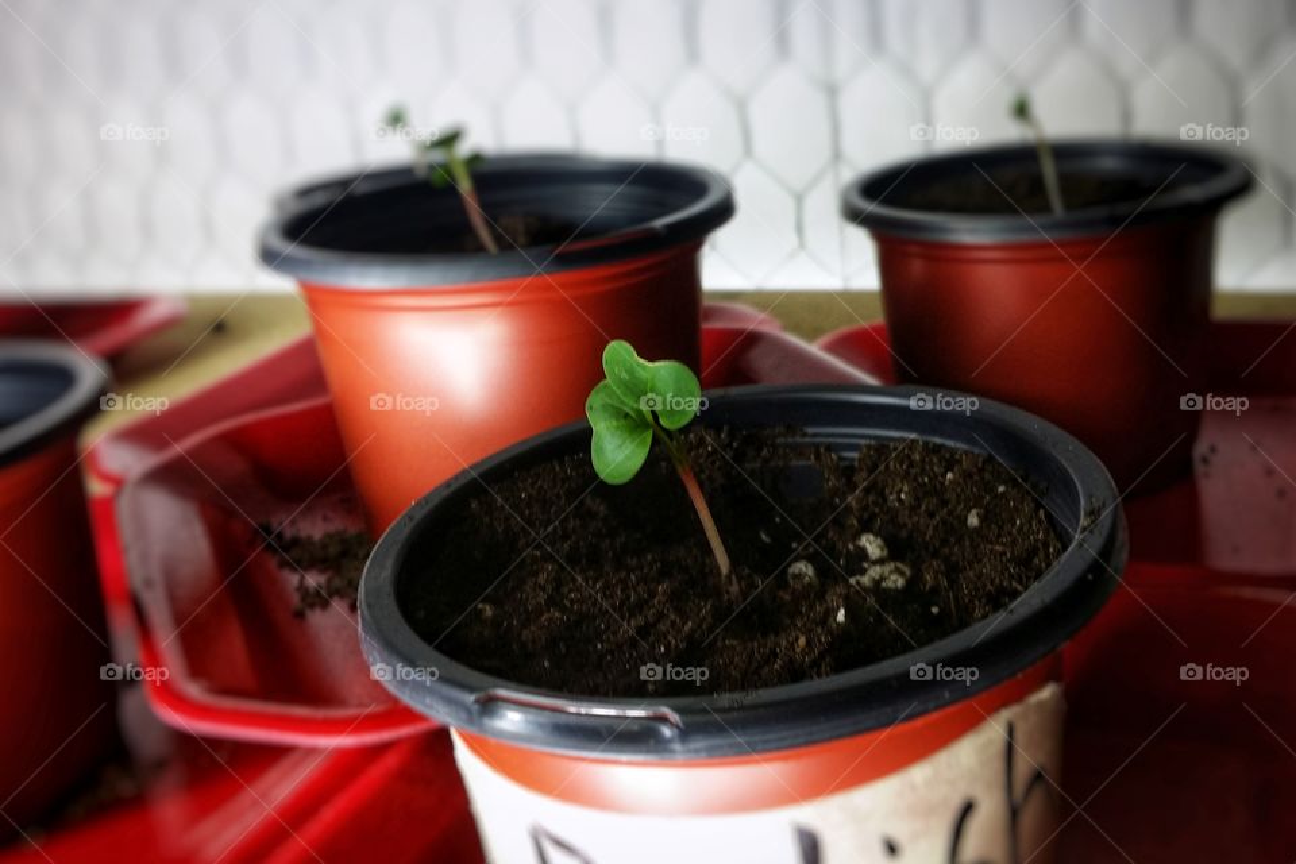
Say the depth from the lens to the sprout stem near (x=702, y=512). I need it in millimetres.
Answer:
~259mm
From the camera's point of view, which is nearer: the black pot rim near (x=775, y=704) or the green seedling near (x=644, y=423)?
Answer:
the black pot rim
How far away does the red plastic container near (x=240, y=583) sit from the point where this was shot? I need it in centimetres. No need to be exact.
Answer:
~36cm
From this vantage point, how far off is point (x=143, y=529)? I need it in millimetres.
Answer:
~362mm
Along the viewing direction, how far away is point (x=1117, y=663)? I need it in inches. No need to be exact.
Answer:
~12in
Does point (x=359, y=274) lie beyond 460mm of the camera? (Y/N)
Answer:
N
